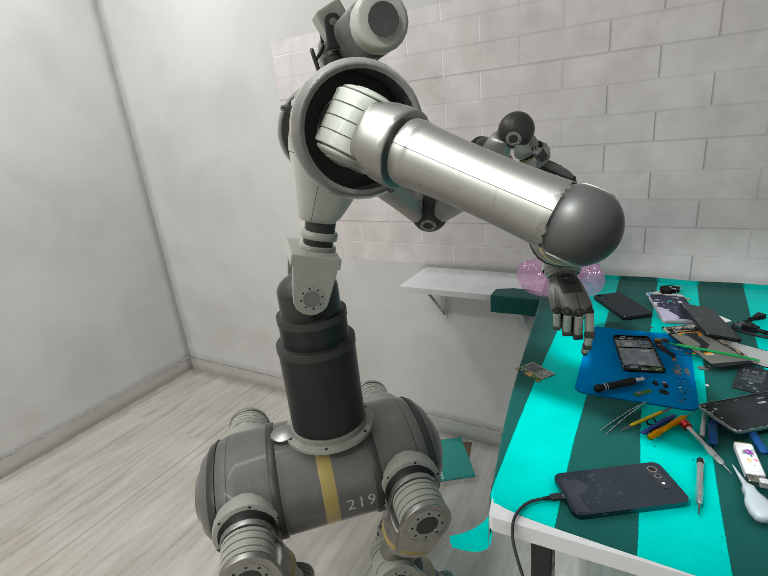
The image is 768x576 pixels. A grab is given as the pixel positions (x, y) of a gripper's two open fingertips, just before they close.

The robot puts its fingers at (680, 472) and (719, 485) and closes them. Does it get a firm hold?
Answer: Yes

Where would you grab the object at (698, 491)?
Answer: [[686, 482], [710, 488]]

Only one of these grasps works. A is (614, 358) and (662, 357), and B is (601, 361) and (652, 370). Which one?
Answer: A

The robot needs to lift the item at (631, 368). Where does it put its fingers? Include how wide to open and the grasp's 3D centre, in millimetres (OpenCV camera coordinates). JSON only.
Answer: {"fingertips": [[615, 359], [665, 362]], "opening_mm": 88, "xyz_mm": [507, 145, 940]}

